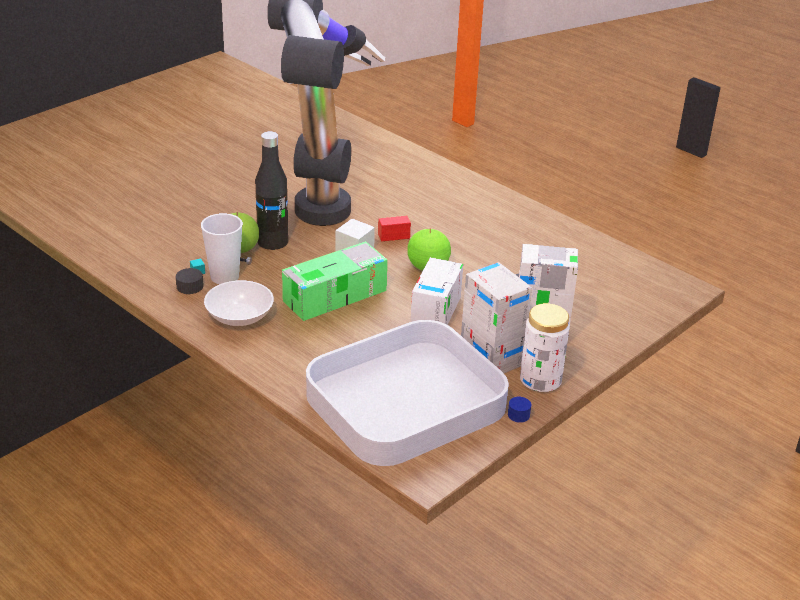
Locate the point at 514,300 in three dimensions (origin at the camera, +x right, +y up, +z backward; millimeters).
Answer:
(185, -1, -1927)

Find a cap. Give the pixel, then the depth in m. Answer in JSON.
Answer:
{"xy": [519, 409], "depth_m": 1.897}

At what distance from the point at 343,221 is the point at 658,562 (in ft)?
3.90

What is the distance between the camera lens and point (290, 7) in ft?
7.87

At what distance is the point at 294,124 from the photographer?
2.73 metres

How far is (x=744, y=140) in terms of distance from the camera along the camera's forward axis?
473.5cm

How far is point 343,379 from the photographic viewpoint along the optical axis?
197.8 centimetres

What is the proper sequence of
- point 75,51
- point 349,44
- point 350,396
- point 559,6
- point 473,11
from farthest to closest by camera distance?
point 559,6 → point 473,11 → point 75,51 → point 349,44 → point 350,396

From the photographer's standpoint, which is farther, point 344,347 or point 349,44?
point 349,44

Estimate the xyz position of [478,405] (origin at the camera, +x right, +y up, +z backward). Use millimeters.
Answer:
(123, -165, -1864)

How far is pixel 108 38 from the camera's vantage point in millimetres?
2789

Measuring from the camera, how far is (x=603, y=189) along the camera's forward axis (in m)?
4.37

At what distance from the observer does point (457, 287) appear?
213.7cm

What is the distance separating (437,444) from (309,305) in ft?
1.30

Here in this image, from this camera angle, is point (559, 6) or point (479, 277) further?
point (559, 6)

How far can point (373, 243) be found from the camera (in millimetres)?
2298

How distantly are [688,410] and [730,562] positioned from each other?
0.57 metres

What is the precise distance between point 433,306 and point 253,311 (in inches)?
12.74

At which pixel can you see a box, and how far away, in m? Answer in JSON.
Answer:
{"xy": [496, 315], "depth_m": 1.923}
